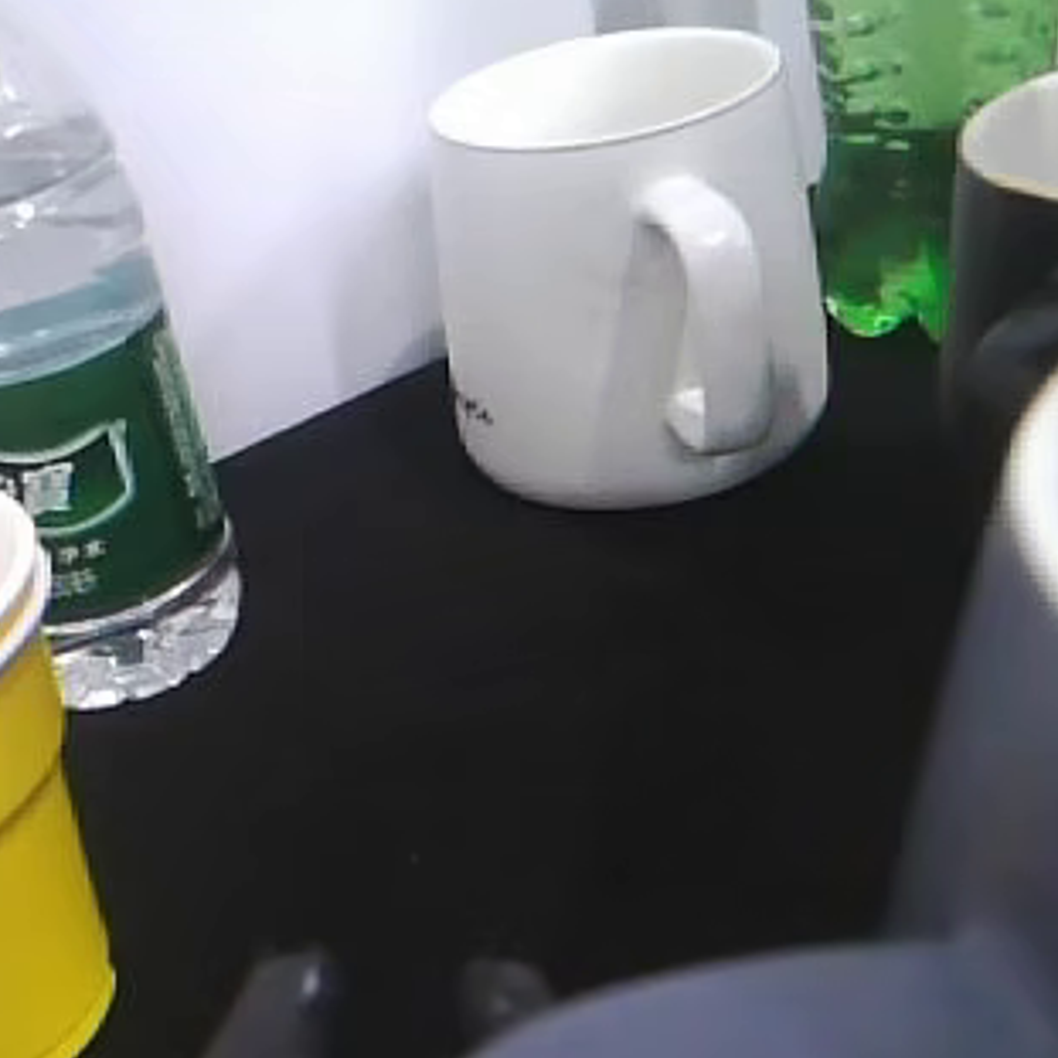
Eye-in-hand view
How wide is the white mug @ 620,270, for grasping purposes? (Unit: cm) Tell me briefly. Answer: Maybe 8.7 cm.
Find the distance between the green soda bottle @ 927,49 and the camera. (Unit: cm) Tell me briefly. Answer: About 40.2 cm.
